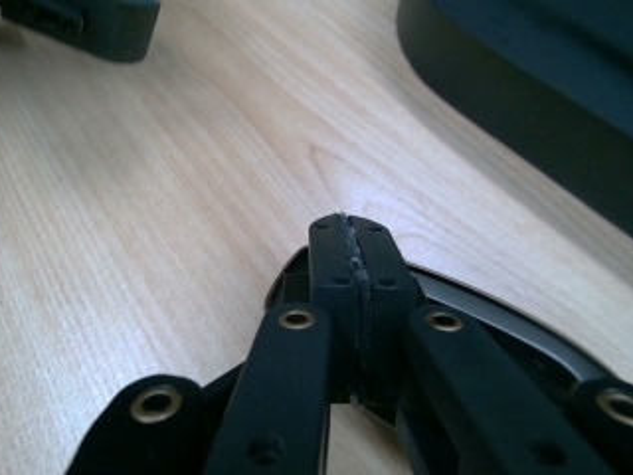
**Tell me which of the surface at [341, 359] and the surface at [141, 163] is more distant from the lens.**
the surface at [141, 163]

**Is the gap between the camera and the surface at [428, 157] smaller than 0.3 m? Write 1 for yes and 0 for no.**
1

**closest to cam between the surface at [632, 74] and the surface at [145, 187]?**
the surface at [145, 187]

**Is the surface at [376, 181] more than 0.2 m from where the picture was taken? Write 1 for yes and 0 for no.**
0

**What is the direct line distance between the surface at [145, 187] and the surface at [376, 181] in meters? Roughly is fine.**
around 0.08 m

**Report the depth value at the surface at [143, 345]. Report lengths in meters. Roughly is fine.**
around 0.12 m

